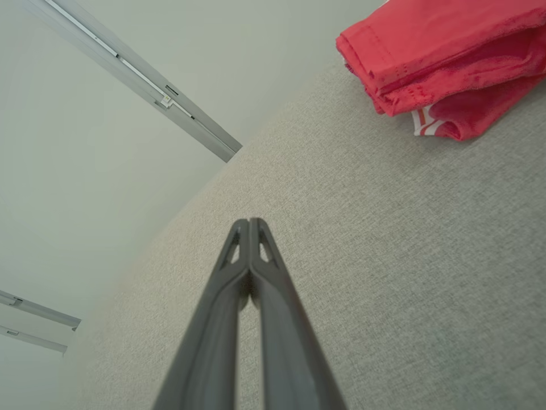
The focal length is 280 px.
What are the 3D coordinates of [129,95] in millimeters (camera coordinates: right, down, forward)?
(-361, -277, 666)

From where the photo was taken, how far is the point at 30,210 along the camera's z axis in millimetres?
714

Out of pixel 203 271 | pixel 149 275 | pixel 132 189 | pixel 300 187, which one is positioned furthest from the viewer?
pixel 132 189

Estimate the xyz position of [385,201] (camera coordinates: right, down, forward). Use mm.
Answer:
(82, -2, 215)

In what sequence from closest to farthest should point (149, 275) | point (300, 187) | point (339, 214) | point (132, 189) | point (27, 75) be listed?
point (339, 214) → point (300, 187) → point (149, 275) → point (27, 75) → point (132, 189)

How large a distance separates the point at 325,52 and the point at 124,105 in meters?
0.519

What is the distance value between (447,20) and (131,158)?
0.770 meters

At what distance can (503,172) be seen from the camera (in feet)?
0.572

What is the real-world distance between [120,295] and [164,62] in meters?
0.541

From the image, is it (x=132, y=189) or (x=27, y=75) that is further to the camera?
(x=132, y=189)

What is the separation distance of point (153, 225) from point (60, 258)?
309mm

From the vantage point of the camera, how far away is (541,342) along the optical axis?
5.20 inches

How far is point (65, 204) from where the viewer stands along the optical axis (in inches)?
28.64

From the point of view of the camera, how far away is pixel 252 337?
0.226 m

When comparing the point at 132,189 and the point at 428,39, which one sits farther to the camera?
the point at 132,189

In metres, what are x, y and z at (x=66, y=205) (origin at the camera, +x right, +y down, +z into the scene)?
(-0.585, 0.003, 0.730)

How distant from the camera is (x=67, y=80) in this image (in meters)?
0.615

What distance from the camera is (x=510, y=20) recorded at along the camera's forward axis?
0.156 metres

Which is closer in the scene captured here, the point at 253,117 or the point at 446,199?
the point at 446,199

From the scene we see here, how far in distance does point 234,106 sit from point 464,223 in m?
0.667

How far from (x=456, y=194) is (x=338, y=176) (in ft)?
0.311

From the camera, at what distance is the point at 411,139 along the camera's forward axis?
0.750 feet

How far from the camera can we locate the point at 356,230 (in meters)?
0.217
